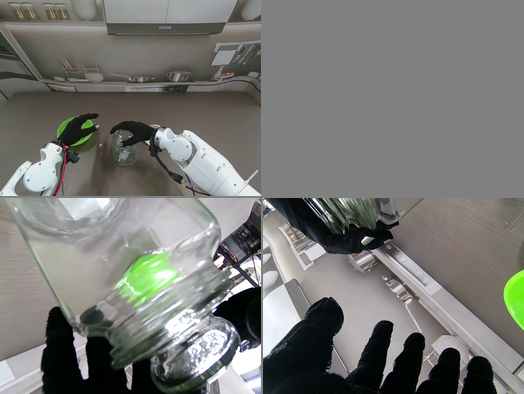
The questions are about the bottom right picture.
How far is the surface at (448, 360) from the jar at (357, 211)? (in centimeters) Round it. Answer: Approximately 16 centimeters.
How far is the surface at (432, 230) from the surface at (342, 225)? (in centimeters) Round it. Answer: Approximately 26 centimeters.
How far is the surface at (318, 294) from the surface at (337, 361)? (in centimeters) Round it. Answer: Approximately 29 centimeters.
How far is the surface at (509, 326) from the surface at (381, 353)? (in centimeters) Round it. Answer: Approximately 39 centimeters.
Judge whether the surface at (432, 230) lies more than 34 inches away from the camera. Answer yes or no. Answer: No.
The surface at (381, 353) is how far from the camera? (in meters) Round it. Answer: Approximately 0.11 meters.
